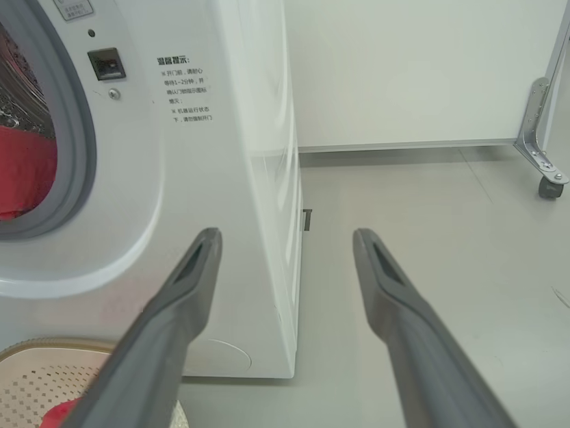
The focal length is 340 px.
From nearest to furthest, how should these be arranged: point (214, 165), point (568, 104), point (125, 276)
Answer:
point (214, 165), point (125, 276), point (568, 104)

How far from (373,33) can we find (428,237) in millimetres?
465

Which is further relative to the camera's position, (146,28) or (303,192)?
(303,192)

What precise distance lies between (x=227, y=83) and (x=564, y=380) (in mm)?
590

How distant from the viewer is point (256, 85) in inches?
11.84

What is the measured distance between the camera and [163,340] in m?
0.067

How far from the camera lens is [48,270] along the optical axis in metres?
0.378

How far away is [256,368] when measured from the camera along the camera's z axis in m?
0.466

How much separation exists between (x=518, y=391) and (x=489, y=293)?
0.593ft

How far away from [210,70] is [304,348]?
458mm

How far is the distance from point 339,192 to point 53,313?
27.33 inches

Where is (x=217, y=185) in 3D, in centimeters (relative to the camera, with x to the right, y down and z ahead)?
(-5.7, -2.4, 28.1)

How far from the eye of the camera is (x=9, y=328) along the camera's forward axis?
43.2 centimetres

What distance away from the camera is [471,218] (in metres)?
0.764

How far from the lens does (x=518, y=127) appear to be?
856mm

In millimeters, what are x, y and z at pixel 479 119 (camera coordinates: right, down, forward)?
(483, -235, 853)

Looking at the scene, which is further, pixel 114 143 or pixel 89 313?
pixel 89 313

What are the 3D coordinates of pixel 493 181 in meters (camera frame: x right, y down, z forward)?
(0.532, -0.082, 0.868)

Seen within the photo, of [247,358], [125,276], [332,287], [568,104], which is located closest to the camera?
[125,276]

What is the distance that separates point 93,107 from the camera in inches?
10.48

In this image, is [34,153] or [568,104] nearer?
[34,153]

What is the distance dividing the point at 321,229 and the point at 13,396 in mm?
625

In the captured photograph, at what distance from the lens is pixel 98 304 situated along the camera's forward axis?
1.254 ft
